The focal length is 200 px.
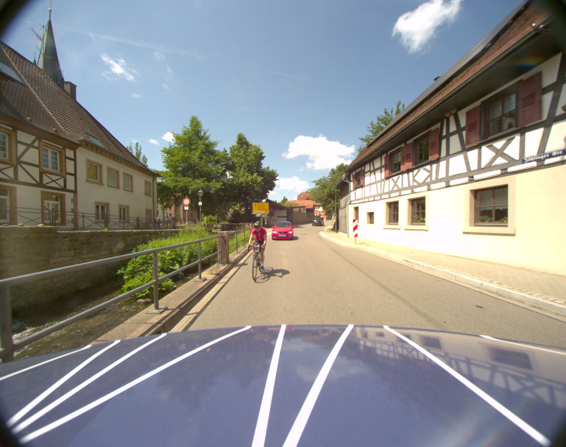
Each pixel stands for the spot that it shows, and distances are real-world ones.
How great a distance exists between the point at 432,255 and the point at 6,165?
63.5 ft

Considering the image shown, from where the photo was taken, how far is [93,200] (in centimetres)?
1407

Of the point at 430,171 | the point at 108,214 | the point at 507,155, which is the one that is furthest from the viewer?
the point at 108,214

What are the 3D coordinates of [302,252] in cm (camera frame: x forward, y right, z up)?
(1002, 93, -136)

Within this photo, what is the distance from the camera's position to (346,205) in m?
17.2

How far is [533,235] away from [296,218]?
1520 inches

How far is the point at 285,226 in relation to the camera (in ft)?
56.5

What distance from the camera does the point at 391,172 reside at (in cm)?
1061

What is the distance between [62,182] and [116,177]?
4724mm

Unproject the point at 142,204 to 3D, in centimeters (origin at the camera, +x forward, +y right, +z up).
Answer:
(1981, -1415, 211)

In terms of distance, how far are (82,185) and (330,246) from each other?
16697 mm

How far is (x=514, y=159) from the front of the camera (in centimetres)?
531

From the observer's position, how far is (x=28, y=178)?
1024 centimetres

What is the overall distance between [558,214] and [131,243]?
13.1 metres

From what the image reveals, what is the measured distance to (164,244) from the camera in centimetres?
868

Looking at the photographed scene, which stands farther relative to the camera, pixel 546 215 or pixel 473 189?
pixel 473 189

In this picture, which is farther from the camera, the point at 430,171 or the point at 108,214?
the point at 108,214

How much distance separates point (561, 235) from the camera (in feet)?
14.4

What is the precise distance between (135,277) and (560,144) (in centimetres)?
1177

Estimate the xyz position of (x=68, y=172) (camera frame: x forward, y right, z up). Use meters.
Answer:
(12.30, -13.37, 3.26)

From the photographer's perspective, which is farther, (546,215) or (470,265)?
(470,265)

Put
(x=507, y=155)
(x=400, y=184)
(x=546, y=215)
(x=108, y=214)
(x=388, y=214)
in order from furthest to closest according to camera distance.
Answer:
(x=108, y=214) > (x=388, y=214) > (x=400, y=184) > (x=507, y=155) > (x=546, y=215)

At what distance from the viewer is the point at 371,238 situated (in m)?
12.1
